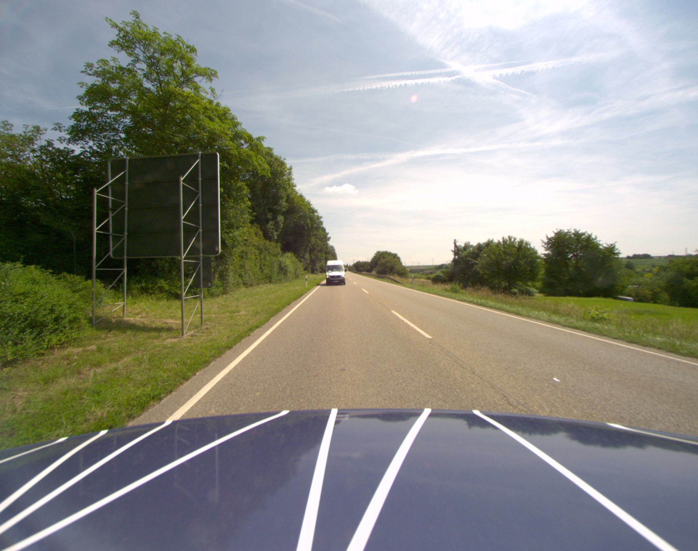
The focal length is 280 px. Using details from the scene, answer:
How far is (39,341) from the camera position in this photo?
474cm

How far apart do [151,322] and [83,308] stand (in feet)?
8.55

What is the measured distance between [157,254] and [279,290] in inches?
545

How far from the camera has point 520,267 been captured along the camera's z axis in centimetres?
3656

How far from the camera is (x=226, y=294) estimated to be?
1546cm

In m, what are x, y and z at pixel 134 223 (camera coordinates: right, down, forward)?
(-6.41, -1.53, 7.85)

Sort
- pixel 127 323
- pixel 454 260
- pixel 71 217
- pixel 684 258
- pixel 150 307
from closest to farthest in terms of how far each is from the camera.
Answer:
pixel 127 323
pixel 150 307
pixel 71 217
pixel 454 260
pixel 684 258

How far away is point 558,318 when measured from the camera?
11017 mm

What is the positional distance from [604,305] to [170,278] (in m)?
41.6

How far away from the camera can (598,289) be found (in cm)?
5191

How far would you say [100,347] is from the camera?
5.68 metres

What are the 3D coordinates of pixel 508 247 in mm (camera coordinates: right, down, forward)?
(21622, -3846, 38915)

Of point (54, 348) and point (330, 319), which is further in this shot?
point (330, 319)

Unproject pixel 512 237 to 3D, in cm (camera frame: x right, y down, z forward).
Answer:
(2268, -535, 3976)

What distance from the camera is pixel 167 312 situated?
383 inches

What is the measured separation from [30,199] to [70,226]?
1.31 m

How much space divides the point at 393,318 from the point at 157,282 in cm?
979

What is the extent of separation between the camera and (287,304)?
13.1m

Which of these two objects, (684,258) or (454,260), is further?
(684,258)

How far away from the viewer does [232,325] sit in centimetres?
857

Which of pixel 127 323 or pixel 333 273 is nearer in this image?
pixel 127 323

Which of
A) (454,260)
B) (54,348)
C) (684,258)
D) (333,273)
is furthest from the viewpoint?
(684,258)

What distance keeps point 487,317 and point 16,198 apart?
17.3m
